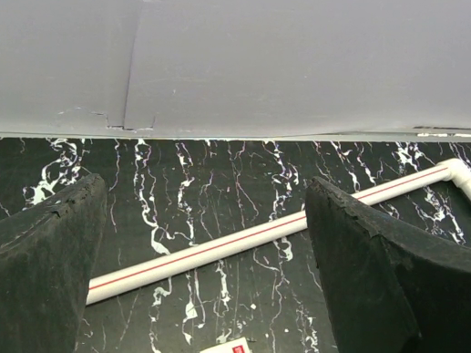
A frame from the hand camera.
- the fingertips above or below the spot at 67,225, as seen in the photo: above
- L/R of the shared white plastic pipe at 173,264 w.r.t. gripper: left
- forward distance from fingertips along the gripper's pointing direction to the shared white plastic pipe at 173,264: 0.107 m
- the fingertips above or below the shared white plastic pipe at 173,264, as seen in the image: above
